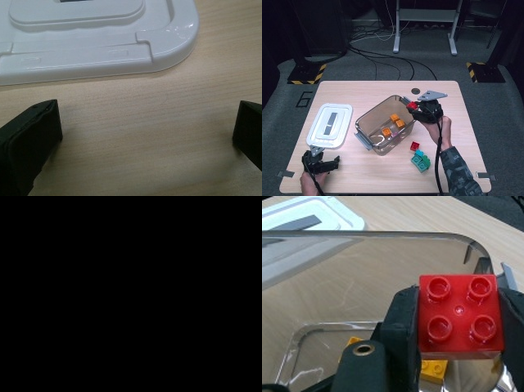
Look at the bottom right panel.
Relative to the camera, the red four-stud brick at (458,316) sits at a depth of 0.095 meters.
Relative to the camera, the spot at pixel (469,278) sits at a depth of 0.105 meters.
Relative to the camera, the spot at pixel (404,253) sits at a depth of 0.255 meters.
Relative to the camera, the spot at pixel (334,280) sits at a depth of 0.291 meters.
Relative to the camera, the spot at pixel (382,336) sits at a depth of 0.074 meters.
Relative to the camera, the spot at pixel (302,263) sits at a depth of 0.275 meters.
